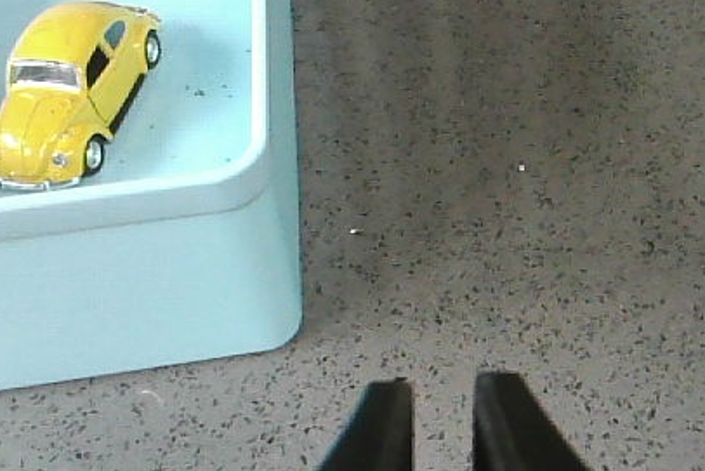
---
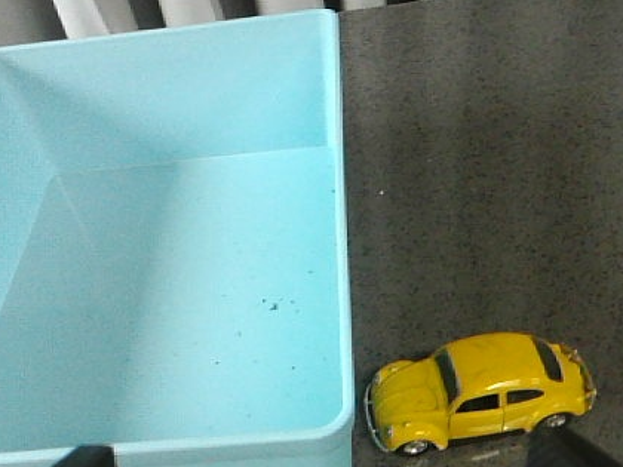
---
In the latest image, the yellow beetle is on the right.
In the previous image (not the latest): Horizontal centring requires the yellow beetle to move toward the right.
